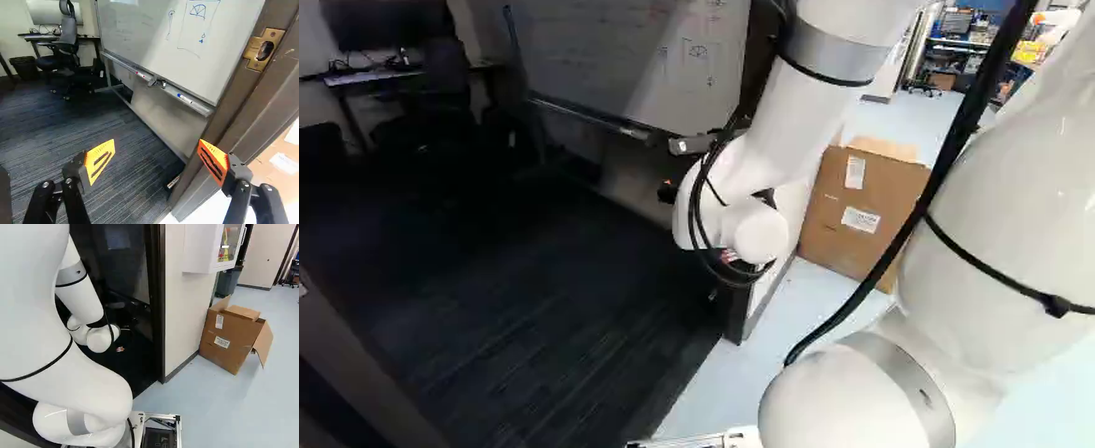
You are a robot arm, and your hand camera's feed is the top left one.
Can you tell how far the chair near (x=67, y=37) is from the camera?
The estimated depth of the chair near (x=67, y=37) from the camera is 63.5 inches.
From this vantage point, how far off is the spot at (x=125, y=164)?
The spot at (x=125, y=164) appears at a camera distance of 42.3 inches.
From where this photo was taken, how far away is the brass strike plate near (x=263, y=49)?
In this image, the depth of the brass strike plate near (x=263, y=49) is roughly 7.8 inches.
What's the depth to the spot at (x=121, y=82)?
Looking through the camera, the spot at (x=121, y=82) is about 89.9 inches away.
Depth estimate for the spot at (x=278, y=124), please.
The spot at (x=278, y=124) sits 8.5 inches from the camera.
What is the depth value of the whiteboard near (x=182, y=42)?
The distance between the camera and the whiteboard near (x=182, y=42) comes out to 25.1 inches.
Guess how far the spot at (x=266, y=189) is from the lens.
Relative to the camera, the spot at (x=266, y=189) sits at a depth of 3.8 inches.
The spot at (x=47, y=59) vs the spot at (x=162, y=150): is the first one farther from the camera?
yes
